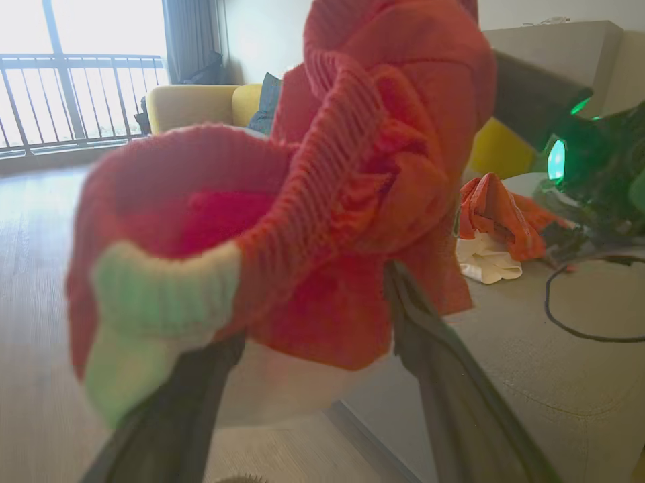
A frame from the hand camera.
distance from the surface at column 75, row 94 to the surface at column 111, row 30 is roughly 0.6 m
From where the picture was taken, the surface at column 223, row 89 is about 2.5 m away.
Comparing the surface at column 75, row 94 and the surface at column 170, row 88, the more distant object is the surface at column 75, row 94.
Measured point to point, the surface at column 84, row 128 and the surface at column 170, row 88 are 1.2 m apart.
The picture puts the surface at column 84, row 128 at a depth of 2.9 m.
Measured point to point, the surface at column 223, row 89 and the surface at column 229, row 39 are 0.8 m apart.
